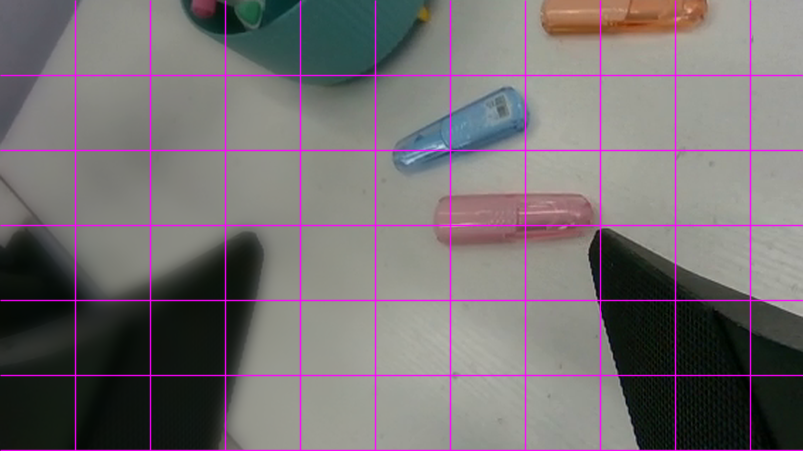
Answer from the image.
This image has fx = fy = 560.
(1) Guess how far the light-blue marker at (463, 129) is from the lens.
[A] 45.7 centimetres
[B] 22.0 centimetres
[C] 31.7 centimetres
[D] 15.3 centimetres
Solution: C
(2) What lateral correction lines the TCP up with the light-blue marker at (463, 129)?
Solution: 1.9 centimetres right
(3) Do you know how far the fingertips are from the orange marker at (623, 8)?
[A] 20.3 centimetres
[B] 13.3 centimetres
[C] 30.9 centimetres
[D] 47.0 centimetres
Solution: A
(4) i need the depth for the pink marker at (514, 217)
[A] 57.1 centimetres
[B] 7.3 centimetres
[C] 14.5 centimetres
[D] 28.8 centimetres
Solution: D
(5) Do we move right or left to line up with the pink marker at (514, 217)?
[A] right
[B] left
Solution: A
